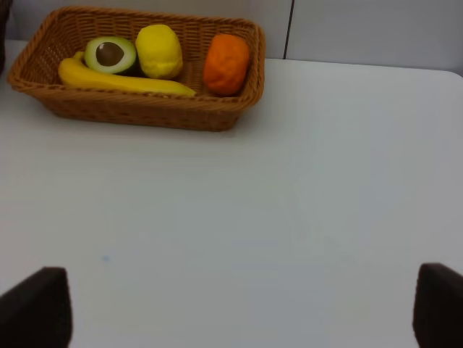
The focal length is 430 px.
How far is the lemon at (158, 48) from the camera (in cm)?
55.5
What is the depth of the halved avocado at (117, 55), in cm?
57.1
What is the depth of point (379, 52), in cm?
66.2
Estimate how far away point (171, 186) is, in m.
0.49
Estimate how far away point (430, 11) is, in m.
0.61
